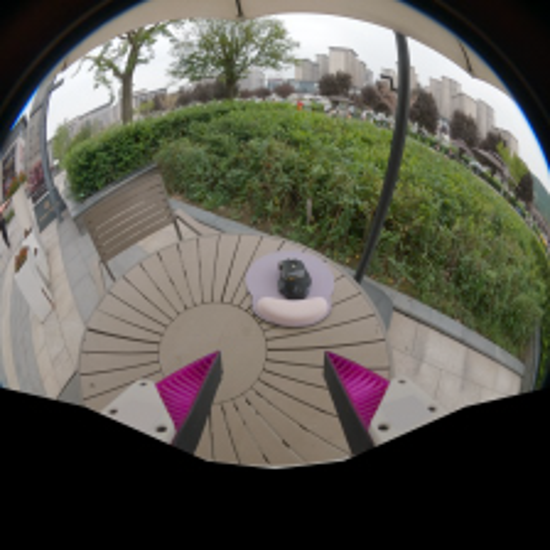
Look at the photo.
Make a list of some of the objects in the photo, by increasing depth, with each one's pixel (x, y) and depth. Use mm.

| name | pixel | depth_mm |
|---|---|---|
| purple mouse pad | [268, 305] | 483 |
| black camera | [293, 281] | 513 |
| brown slatted chair | [128, 212] | 874 |

